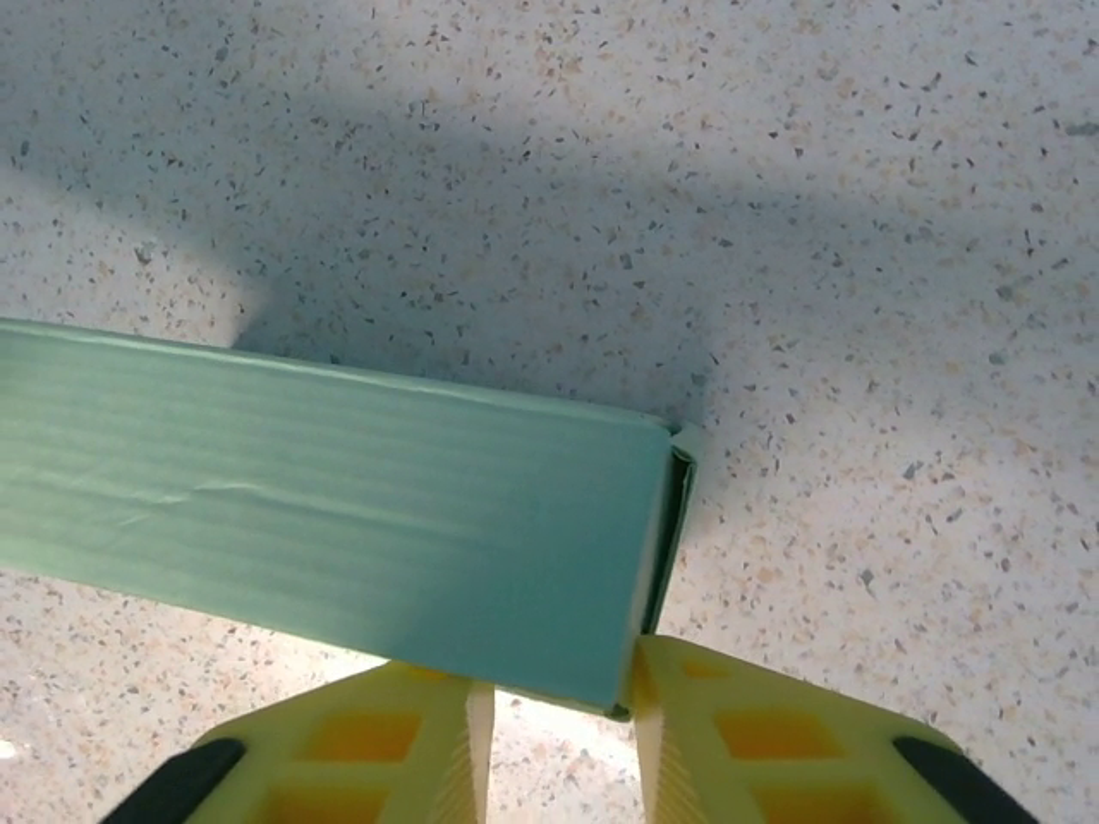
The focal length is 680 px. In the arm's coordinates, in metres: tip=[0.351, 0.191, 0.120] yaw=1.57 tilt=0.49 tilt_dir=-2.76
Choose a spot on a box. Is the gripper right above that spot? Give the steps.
Box: at (478, 533)
Spot straight below the gripper: (562, 668)
Offset right in the picture ≈ -0.010 m
Offset up in the picture ≈ 0.020 m
Picture right, in the arm's axes = (cos(yaw), sin(yaw)) = (cos(1.57), sin(1.57)) = (0.001, 1.000)
Picture up, in the arm's axes = (-sin(yaw), cos(yaw)) = (-1.000, 0.001)
Move = offset right × picture right + offset up × picture up = -0.010 × (0.001, 1.000) + 0.020 × (-1.000, 0.001) = (-0.020, -0.010) m
Target = tip + move = (0.351, 0.191) + (-0.020, -0.010) = (0.331, 0.181) m
Length of the move = √((-0.020)² + (-0.010)²) = 0.022 m
Lined up (within 0.02 m)? 0.022 ≥ 0.02, so no
